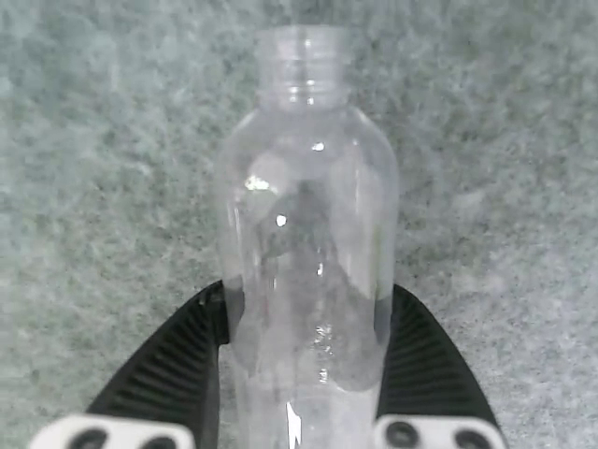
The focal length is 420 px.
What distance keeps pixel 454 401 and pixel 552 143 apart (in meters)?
0.077

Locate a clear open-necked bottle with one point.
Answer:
(307, 243)

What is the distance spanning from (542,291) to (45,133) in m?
0.154

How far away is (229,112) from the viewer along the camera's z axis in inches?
4.44

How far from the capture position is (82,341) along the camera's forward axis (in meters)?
0.139

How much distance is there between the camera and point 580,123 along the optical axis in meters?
0.115

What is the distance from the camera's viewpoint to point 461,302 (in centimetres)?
13.6

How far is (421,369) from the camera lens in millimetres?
94

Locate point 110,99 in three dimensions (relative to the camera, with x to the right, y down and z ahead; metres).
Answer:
(-0.052, -0.033, 0.112)

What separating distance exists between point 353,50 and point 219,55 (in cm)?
3.4

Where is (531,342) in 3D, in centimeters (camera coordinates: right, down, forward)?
(7.5, 3.9, 14.2)

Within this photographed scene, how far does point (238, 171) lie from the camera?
11.2cm

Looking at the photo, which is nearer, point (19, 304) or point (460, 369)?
point (460, 369)

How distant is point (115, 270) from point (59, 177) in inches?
1.24

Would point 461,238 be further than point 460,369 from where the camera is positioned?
Yes

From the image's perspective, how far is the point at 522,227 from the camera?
126 mm

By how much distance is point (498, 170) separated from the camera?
0.120m

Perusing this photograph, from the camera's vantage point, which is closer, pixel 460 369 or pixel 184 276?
pixel 460 369
